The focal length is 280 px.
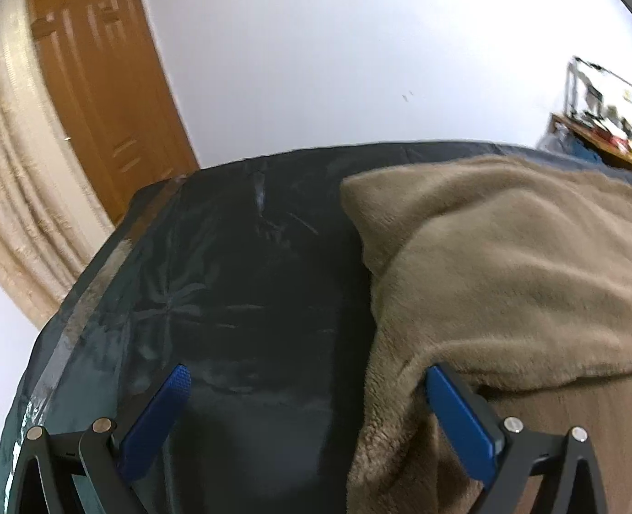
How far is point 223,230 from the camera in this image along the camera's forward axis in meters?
0.253

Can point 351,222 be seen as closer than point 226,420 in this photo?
No

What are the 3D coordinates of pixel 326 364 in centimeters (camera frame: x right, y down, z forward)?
(0.6, 5.8, 14.1)

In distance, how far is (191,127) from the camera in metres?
1.341

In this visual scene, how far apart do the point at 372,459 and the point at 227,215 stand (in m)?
0.248

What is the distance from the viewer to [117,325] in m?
0.184

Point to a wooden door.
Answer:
(97,76)

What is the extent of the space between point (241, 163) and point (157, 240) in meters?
0.168

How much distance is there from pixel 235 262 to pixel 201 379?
100mm

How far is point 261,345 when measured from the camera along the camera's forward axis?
0.158 m

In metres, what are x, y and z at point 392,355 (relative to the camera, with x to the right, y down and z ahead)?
(0.031, 0.039, 0.104)

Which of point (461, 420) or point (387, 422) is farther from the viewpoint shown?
point (387, 422)

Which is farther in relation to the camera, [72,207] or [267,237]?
[72,207]

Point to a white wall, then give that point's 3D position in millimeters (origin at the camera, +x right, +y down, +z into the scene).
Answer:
[358,62], at (206, -921, 1069)

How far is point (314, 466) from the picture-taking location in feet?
0.326

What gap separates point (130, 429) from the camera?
0.055 meters

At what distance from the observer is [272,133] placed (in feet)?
4.445

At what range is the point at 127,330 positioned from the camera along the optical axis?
0.180m

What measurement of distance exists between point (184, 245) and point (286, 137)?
1.273 m
